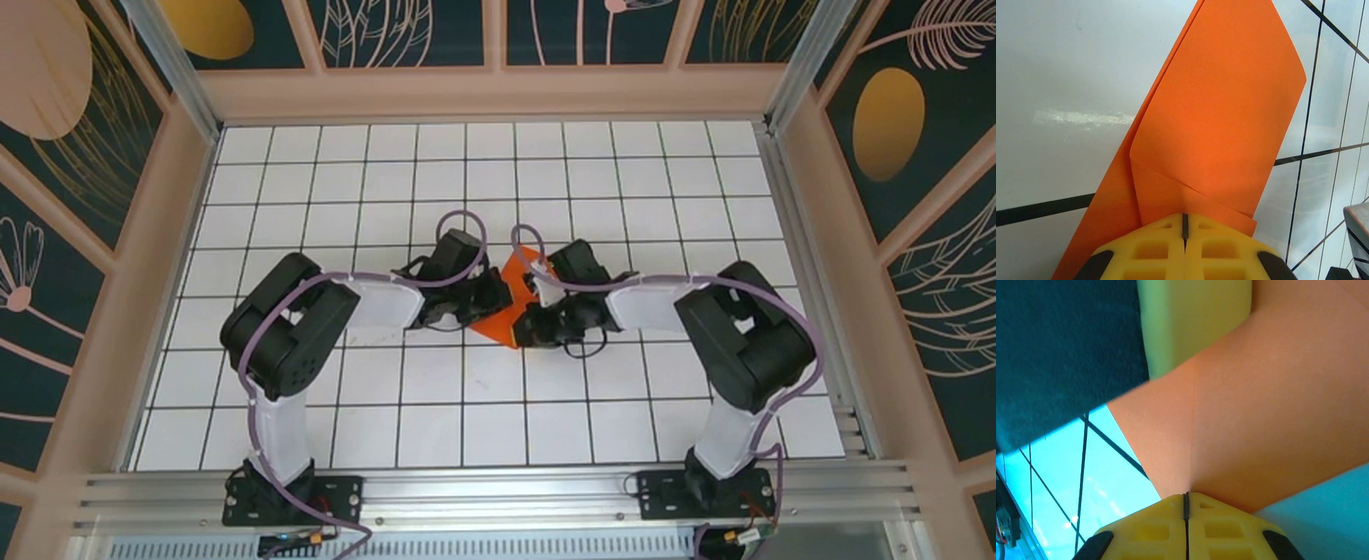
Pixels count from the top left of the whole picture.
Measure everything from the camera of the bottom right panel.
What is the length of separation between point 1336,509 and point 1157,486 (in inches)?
2.81

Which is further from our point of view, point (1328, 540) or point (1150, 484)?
point (1150, 484)

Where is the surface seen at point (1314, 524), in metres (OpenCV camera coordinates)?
(0.039, 0.030, 0.067)

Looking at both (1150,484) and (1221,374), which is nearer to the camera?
(1221,374)

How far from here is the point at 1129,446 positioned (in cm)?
11.8

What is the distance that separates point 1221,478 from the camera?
85 millimetres

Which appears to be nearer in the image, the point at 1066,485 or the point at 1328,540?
the point at 1328,540

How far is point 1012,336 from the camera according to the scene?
37mm

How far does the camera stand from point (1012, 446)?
0.044 m

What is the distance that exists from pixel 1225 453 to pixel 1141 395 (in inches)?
1.84

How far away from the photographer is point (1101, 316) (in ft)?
0.127

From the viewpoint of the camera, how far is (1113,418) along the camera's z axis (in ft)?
0.403

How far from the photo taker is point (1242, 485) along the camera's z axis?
0.080 meters

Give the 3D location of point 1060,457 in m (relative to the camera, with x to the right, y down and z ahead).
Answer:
(-0.096, 0.027, 0.179)

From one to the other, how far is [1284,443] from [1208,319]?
42 millimetres

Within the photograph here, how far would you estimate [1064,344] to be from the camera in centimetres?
3.9

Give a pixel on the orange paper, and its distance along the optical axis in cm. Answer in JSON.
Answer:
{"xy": [1264, 409], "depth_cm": 7.0}

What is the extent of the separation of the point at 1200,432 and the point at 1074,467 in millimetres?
119
